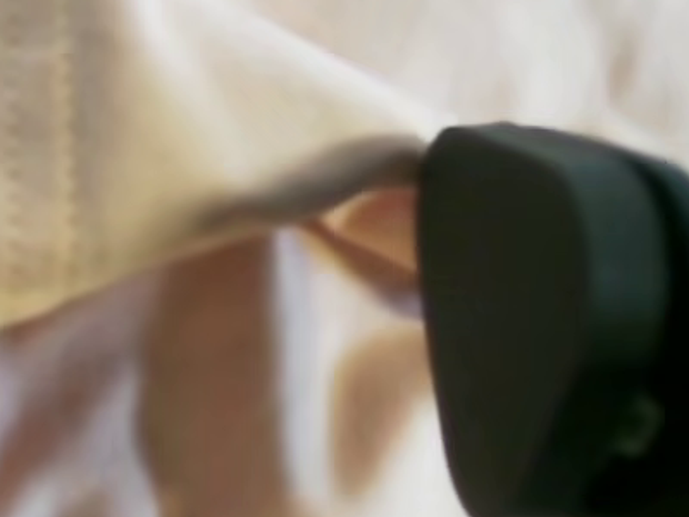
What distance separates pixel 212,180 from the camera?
103mm
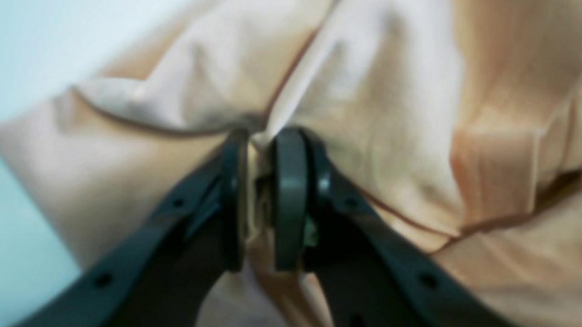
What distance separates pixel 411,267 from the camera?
66mm
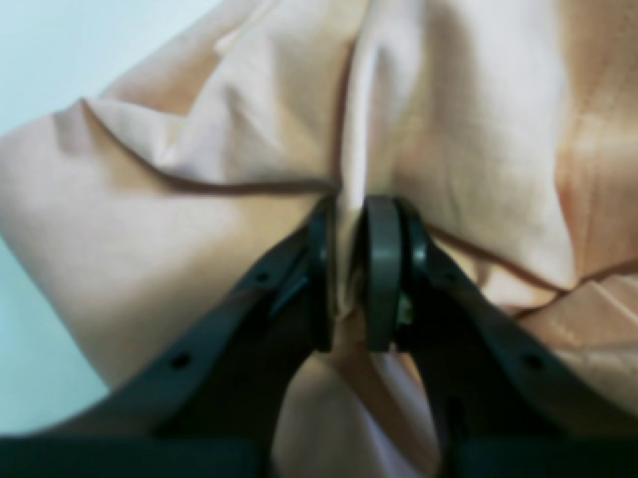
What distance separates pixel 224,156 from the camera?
117mm
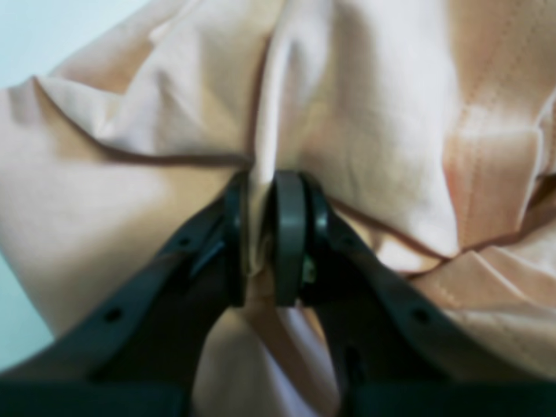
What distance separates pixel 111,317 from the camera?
61mm
